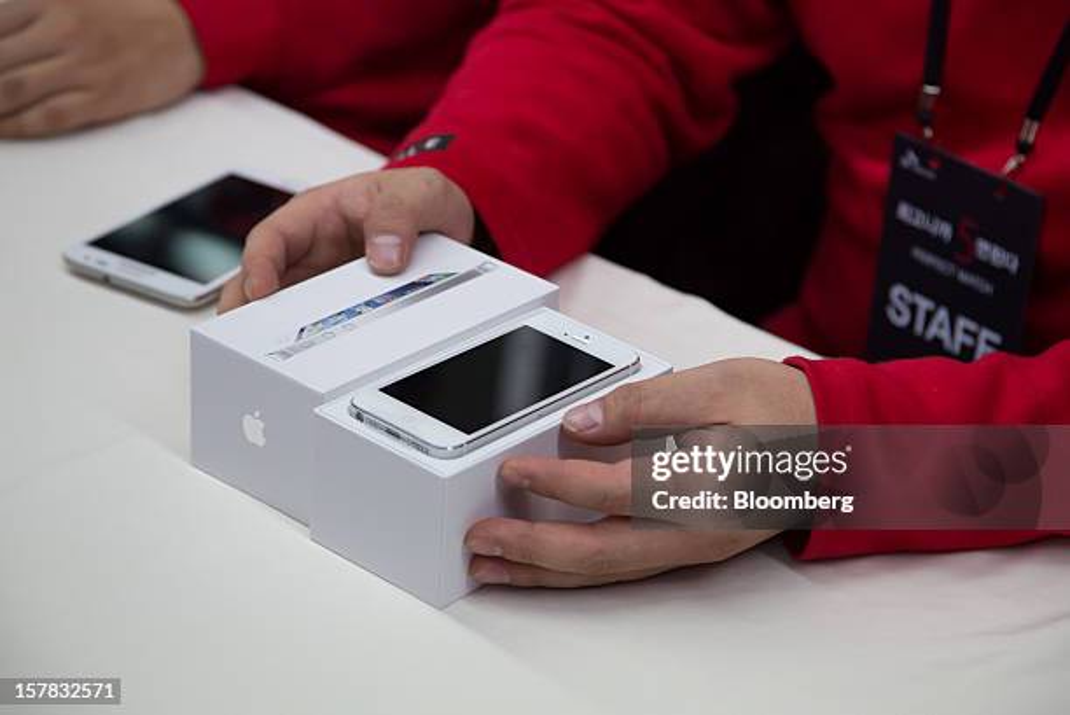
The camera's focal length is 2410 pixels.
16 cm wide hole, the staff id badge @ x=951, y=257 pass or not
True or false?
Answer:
true
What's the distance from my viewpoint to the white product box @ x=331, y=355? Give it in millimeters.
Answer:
1081 mm
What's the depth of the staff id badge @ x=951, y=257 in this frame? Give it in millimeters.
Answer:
1313 mm
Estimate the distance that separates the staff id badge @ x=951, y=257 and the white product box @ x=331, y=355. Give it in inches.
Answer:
15.7 in
